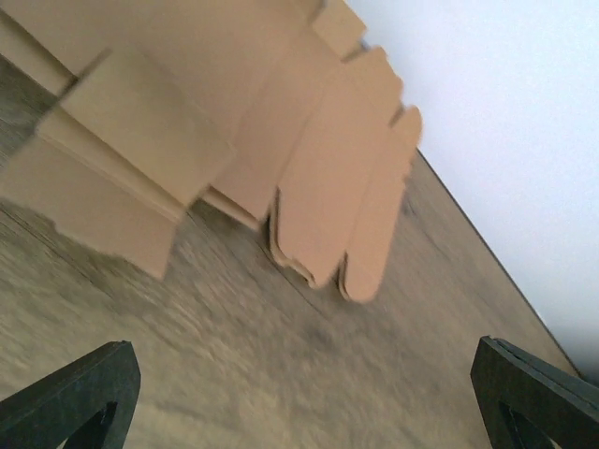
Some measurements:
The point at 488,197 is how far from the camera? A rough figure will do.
Approx. 51 cm
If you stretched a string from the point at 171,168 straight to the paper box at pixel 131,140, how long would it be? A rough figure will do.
Approx. 3 cm
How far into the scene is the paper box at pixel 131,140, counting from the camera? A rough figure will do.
Approx. 22 cm
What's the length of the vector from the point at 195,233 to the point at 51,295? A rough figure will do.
Approx. 9 cm
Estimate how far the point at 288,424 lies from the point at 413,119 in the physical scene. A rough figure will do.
Approx. 34 cm
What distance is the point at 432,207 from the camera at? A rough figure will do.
Approx. 46 cm
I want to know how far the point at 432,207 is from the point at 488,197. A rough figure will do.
Approx. 11 cm
